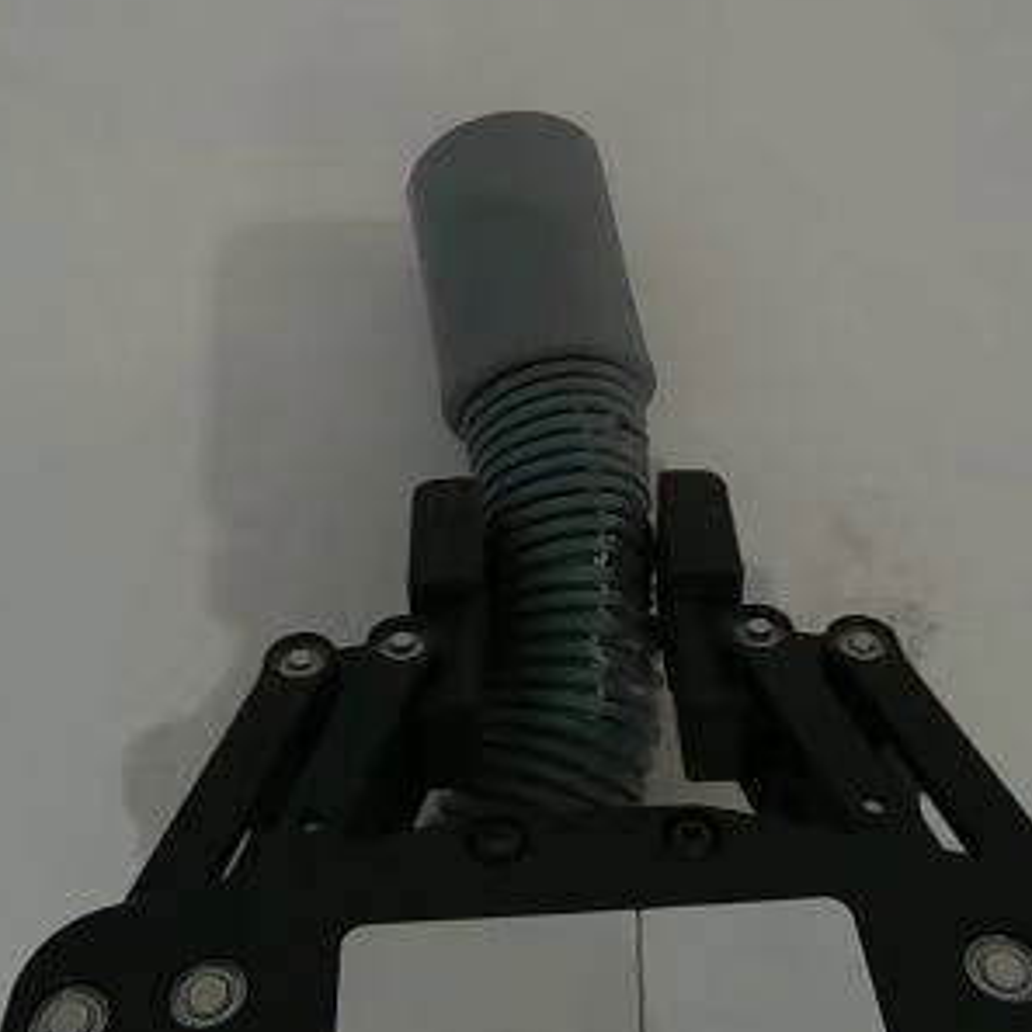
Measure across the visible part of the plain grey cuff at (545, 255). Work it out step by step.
True size ~ 2.7 cm
Edges: (422, 279), (620, 241)
Size in pixels = sqrt((620 - 422)**2 + (279 - 241)**2) = 202 px
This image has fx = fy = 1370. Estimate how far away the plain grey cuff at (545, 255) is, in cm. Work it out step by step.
Distance = focal length * true size / size in pixels = 1370 * 2.7 / 202 = 18.3 cm
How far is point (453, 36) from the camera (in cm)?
21.3
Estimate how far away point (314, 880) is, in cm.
11.6
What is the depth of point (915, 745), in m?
0.14
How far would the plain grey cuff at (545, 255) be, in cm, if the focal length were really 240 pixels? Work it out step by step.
Distance = focal length * true size / size in pixels = 240 * 2.7 / 202 = 3.2 cm
